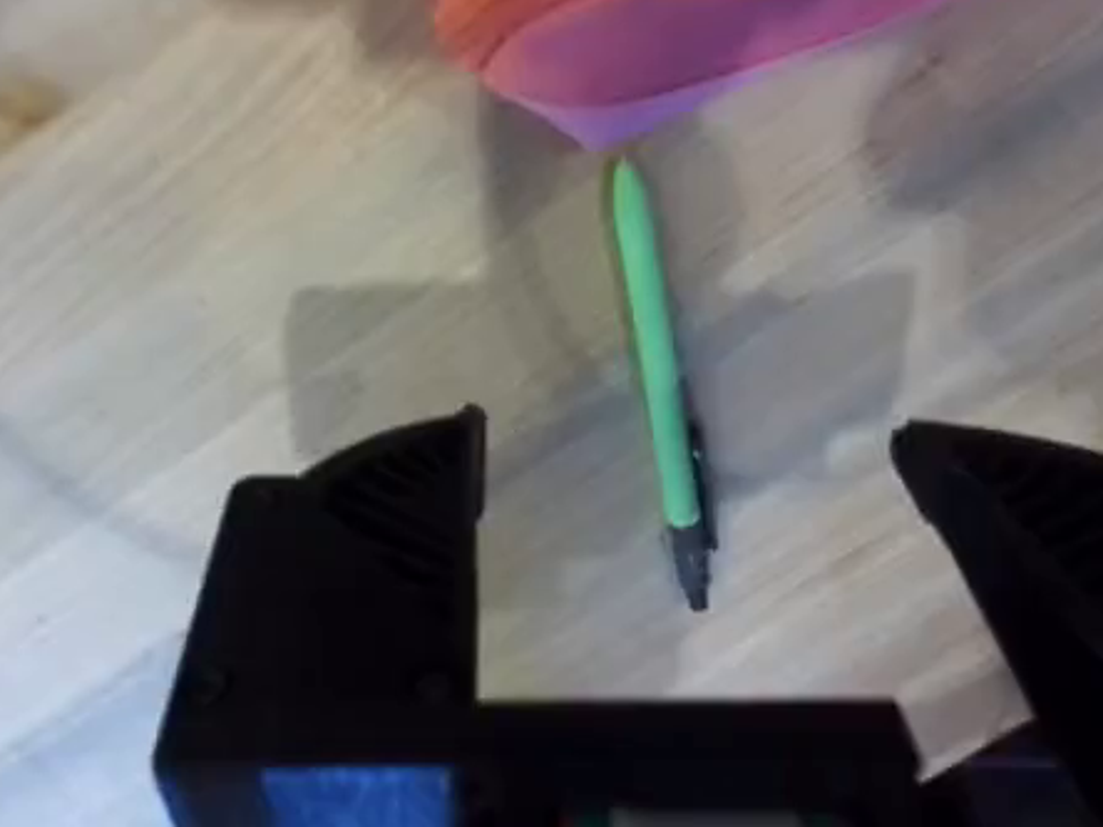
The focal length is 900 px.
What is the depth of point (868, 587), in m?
0.307
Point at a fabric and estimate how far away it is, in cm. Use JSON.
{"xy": [607, 23], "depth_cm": 18.2}
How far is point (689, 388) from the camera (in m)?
0.279
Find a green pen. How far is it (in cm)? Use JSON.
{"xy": [674, 438], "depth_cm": 27.6}
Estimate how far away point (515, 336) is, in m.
0.269
